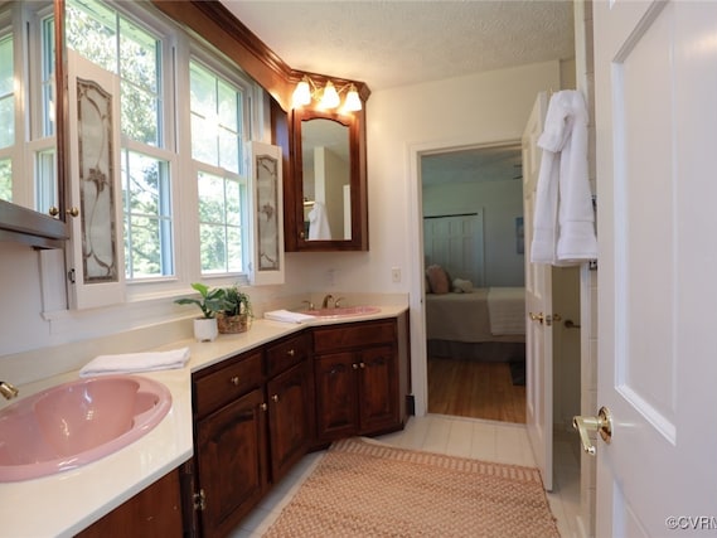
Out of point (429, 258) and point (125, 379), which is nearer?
point (125, 379)

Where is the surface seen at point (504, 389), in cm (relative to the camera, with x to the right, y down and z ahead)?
(131, 109, 317)

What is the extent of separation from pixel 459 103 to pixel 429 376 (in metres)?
2.52

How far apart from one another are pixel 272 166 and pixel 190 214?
2.28 feet

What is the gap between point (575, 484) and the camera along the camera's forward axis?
187 cm

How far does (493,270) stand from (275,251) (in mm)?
4740

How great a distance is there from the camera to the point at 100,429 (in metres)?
0.95

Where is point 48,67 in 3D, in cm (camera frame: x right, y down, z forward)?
(-94, -61, 100)

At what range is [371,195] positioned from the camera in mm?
2718

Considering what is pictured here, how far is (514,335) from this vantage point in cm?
394

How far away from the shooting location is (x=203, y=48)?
6.32 feet

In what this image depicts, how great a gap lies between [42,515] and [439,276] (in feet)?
15.5

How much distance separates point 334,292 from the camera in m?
2.83

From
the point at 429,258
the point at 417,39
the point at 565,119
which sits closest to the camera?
the point at 565,119

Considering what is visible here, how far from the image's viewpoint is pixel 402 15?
181 centimetres

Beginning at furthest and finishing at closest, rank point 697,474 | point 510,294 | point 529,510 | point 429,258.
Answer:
point 429,258 > point 510,294 > point 529,510 > point 697,474

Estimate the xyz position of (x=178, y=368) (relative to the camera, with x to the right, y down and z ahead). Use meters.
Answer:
(-0.64, 0.35, 1.18)

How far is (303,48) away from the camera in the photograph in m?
2.08

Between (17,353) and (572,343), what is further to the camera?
(572,343)

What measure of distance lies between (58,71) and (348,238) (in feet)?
5.91

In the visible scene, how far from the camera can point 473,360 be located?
411 centimetres

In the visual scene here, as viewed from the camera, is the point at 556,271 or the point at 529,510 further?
the point at 556,271

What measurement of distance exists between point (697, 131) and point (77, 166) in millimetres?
1596
